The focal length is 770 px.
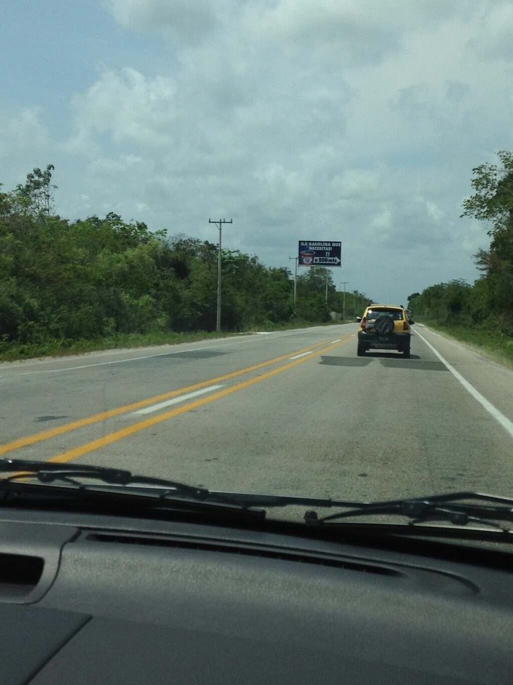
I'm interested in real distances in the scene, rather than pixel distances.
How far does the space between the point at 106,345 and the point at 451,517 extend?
2723 cm

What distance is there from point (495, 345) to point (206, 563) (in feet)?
114

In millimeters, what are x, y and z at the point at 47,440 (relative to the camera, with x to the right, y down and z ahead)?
(-2201, 1025, 8102)

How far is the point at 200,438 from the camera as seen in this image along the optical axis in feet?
27.7

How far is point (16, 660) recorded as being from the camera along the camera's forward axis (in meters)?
2.12

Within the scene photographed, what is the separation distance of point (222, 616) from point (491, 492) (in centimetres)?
432

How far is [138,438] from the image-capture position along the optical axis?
329 inches

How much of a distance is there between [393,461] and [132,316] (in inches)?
1411

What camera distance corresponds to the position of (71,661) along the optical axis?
83.7 inches

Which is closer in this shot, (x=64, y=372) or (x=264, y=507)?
(x=264, y=507)

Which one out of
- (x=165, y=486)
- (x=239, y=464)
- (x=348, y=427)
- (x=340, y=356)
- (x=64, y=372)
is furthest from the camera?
(x=340, y=356)

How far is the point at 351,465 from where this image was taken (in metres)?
7.12

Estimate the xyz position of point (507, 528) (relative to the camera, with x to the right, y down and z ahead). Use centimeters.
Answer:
(102, 76, 314)

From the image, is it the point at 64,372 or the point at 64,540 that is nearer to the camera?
the point at 64,540

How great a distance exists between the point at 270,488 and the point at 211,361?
15.1 meters

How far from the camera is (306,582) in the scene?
8.85 ft

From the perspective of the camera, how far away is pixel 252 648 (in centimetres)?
225

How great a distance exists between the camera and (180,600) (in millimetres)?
2582

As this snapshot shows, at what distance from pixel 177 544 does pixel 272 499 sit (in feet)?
1.80

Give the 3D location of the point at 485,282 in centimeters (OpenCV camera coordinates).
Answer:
(2024, -529, 6800)

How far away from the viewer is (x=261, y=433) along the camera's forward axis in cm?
885

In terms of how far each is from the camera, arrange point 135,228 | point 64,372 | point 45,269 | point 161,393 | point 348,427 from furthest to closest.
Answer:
point 135,228 → point 45,269 → point 64,372 → point 161,393 → point 348,427

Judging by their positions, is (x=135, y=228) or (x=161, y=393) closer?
(x=161, y=393)
